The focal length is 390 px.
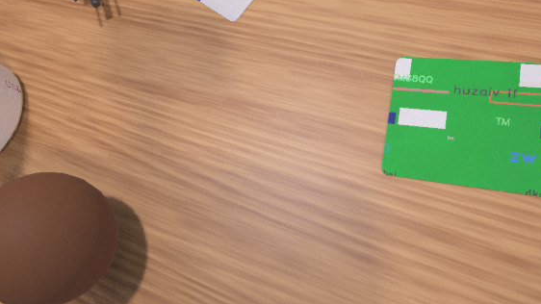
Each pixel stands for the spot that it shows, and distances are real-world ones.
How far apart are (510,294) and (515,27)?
10.8 cm

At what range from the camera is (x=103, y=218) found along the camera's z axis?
0.158m

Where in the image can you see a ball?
(40,240)

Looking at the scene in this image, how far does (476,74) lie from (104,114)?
0.181m

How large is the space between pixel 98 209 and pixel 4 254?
35mm

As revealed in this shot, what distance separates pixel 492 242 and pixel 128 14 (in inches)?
8.39

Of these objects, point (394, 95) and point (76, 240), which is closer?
point (76, 240)

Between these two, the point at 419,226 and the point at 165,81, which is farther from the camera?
the point at 165,81

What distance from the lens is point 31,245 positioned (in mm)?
136

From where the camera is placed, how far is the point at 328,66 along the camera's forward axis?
0.181m

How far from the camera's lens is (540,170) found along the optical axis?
14.8 cm

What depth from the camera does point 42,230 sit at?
0.139 metres

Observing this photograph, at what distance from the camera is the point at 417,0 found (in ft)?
0.587

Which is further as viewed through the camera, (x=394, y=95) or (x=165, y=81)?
(x=165, y=81)

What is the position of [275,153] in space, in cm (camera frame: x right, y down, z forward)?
(0.2, 0.1, 17.7)

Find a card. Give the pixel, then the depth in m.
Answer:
[480,125], 0.157 m

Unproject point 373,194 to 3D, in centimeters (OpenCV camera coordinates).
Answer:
(4.3, 1.8, 16.2)

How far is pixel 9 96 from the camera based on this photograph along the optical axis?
0.211 metres

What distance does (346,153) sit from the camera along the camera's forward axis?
0.169 meters
